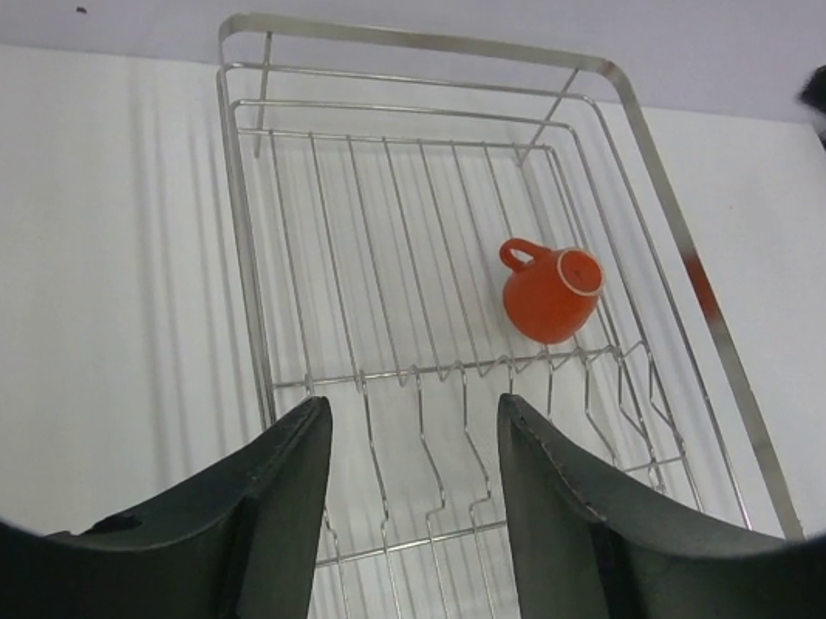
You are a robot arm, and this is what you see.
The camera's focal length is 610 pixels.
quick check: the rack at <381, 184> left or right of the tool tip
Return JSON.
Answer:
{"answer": "left"}
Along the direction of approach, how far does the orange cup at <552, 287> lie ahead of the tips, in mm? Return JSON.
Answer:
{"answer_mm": 211}
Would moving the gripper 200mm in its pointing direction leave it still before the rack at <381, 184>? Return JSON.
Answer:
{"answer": true}
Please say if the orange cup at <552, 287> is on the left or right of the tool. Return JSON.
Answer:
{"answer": "right"}
